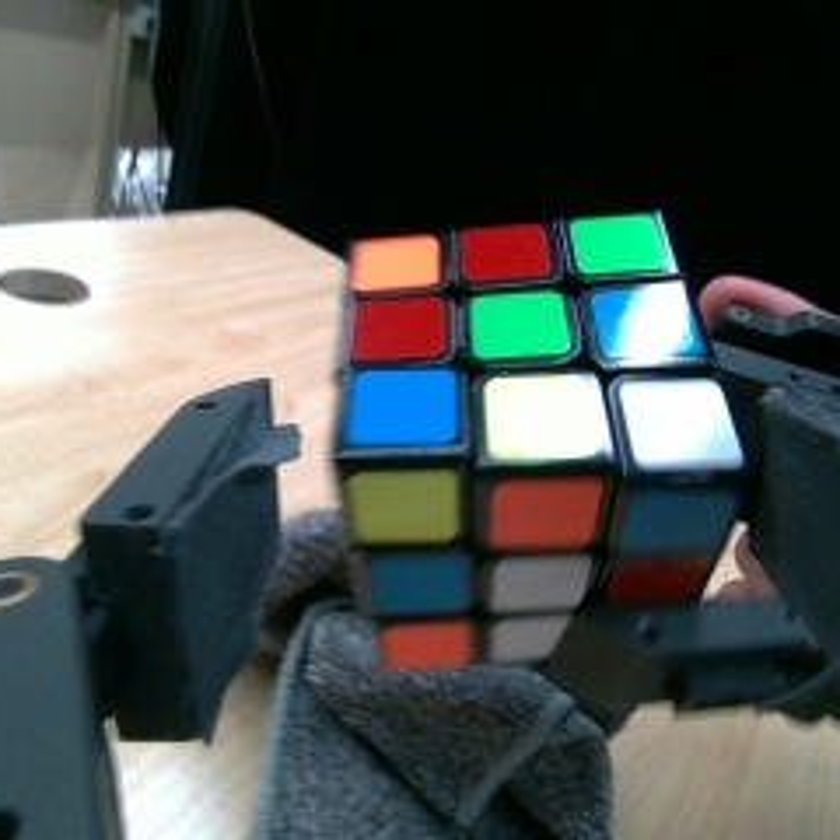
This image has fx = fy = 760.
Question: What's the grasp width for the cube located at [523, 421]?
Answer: 58 mm

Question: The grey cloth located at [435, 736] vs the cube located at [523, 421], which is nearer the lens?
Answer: the cube

